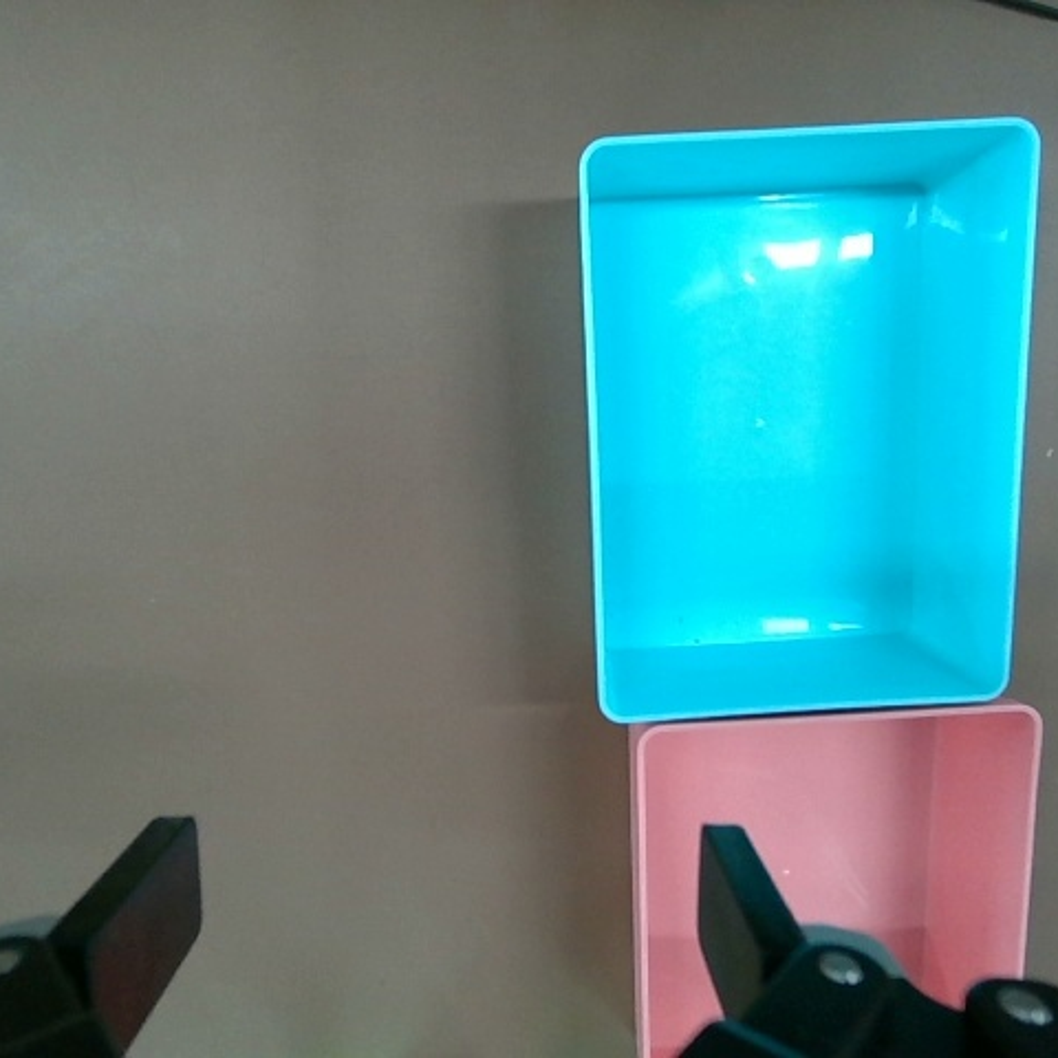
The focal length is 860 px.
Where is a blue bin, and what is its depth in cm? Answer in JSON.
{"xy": [807, 296], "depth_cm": 54.9}
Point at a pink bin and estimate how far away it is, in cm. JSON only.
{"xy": [891, 821], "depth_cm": 61.3}
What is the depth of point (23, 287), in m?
0.54
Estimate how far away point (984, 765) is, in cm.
55.1
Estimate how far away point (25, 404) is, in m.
0.56
